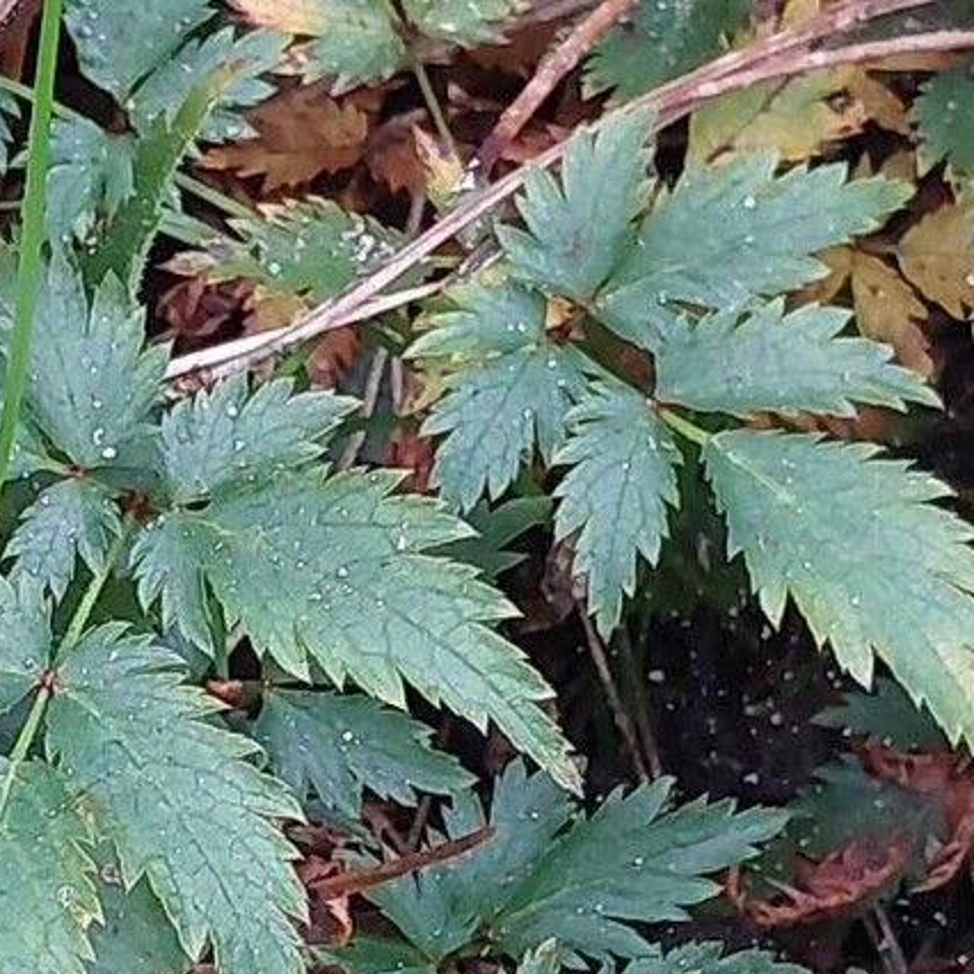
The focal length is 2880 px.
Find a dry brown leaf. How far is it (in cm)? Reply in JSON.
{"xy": [824, 883], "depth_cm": 35.2}
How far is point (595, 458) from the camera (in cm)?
31.3
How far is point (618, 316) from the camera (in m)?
0.322
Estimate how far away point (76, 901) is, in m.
0.284
